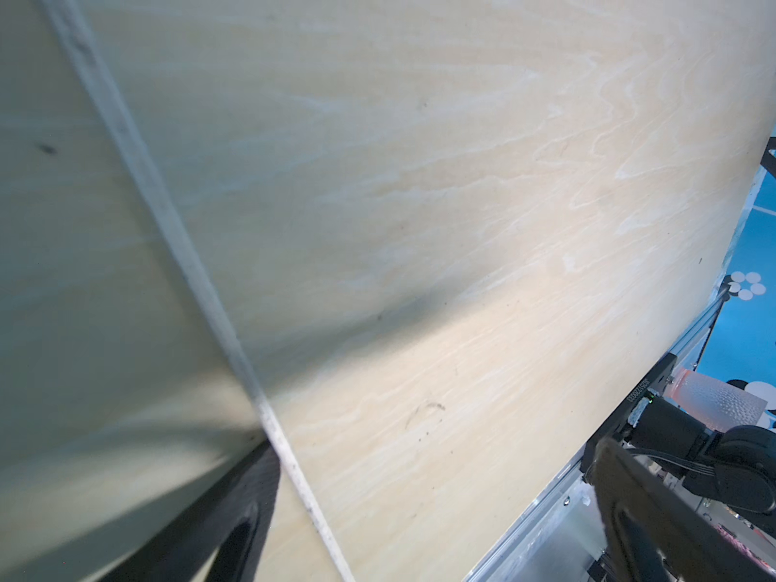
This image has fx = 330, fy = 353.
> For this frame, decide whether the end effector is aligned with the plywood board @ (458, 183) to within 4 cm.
no
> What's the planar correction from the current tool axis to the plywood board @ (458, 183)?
right by 0.9 cm, up by 6.6 cm
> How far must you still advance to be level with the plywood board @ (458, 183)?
3.8 cm
